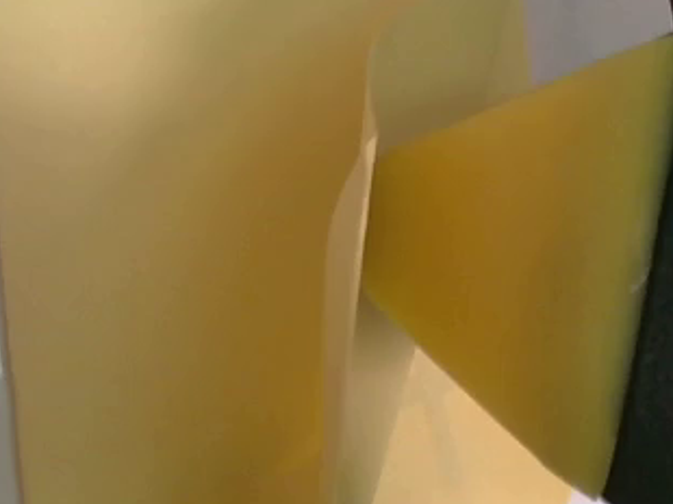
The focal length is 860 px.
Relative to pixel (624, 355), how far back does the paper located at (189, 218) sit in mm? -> Roughly 40 millimeters.
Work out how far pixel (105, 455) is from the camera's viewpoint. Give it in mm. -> Roughly 94 millimeters.
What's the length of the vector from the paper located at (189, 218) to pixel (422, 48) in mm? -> Roughly 52 millimeters.
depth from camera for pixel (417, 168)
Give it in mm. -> Roughly 87 millimeters.
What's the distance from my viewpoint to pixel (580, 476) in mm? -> Roughly 68 millimeters.
